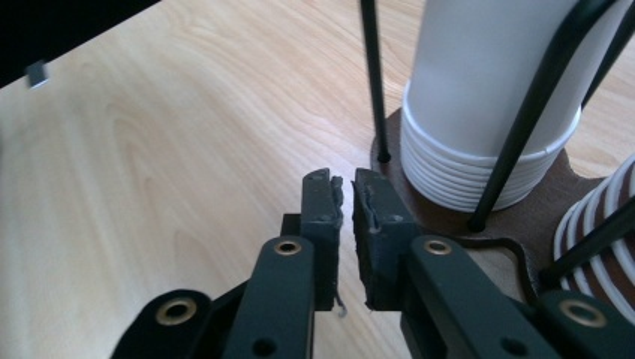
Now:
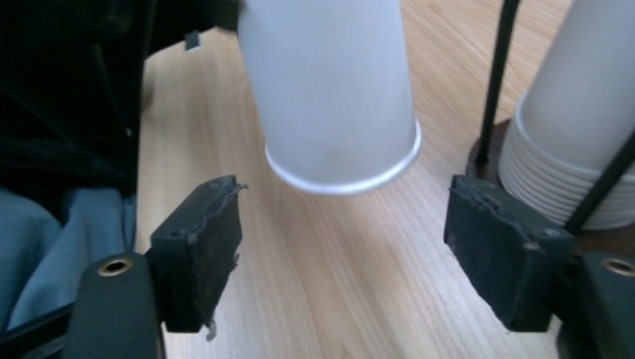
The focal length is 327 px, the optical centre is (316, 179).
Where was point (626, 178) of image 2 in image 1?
[522, 159]
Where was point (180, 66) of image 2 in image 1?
[25, 107]
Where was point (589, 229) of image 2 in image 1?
[497, 209]
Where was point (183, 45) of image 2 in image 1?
[26, 81]
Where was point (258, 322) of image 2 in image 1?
out of view
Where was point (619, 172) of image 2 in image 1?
[516, 155]
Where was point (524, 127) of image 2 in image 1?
[413, 118]
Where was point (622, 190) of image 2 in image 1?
[520, 170]
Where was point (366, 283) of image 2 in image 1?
hidden
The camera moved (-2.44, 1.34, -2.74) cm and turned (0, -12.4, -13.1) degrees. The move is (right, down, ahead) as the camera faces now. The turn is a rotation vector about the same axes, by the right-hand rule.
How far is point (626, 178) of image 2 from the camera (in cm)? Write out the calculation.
Match in image 1: (522, 159)
Lens distortion: small
With the camera's turn undone = (522, 159) rotated by (0, 12.4, 13.1) degrees = (637, 220)
Disparity in y = 220 - 178 = 42 px
Pixels from centre = 220 - 179 = 41 px
Depth = (focal length · move down - pixels from centre · move ahead) / disparity = (327 · 1.34 - 41 · (-2.74)) / 42 = (438.18 - (-112.34)) / 42 = 550.52 / 42 = 13.1 cm
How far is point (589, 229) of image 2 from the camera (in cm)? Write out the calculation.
Match in image 1: (497, 209)
Lens distortion: small
With the camera's turn undone = (497, 209) rotated by (0, 12.4, 13.1) degrees = (589, 270)
Disparity in y = 270 - 229 = 41 px
Pixels from centre = 270 - 179 = 91 px
Depth = (focal length · move down - pixels from centre · move ahead) / disparity = (327 · 1.34 - 91 · (-2.74)) / 41 = (438.18 - (-249.34)) / 41 = 687.52 / 41 = 16.8 cm
